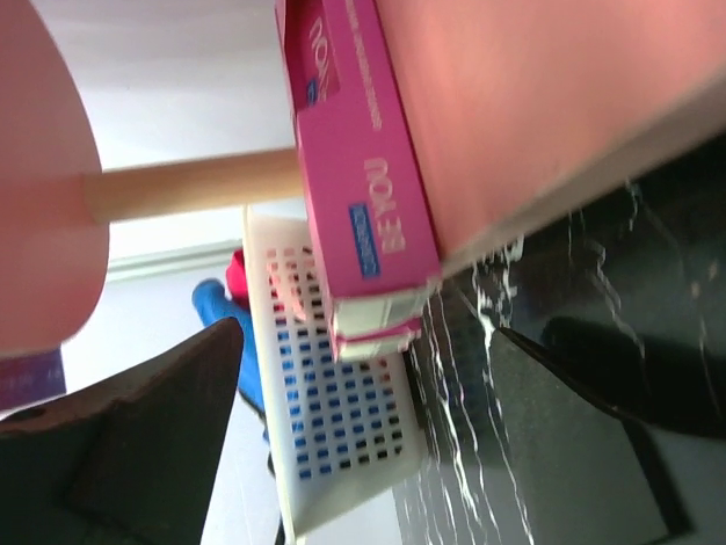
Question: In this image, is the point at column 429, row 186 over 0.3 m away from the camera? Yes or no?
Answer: No.

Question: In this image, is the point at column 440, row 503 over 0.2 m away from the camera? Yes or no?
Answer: Yes.

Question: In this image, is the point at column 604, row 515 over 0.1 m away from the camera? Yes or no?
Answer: No.

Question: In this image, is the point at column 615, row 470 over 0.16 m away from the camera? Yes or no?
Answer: No.

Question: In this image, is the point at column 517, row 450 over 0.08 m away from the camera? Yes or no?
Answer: Yes.

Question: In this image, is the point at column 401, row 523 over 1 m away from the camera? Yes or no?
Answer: No.

